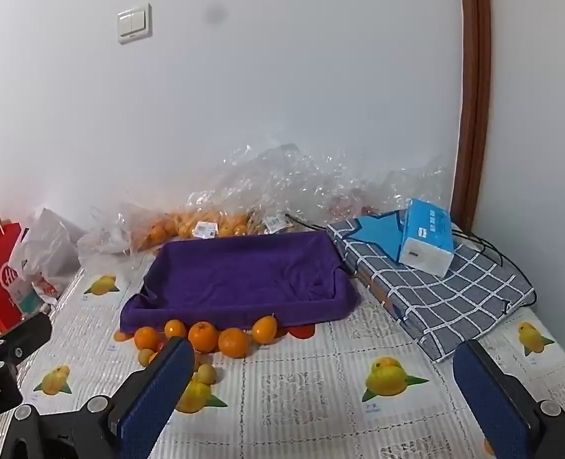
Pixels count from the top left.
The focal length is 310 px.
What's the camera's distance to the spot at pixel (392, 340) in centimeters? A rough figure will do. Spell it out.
thirty-eight centimetres
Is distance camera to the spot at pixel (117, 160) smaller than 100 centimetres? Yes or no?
yes
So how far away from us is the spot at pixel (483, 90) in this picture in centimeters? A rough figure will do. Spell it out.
fifty-seven centimetres
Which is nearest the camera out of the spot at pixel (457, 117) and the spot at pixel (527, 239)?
the spot at pixel (527, 239)
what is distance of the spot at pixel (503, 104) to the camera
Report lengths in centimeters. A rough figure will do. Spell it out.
fifty-three centimetres
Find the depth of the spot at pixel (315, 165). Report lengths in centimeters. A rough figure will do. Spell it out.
seventy centimetres
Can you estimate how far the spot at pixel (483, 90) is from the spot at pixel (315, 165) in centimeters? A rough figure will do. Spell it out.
forty-six centimetres
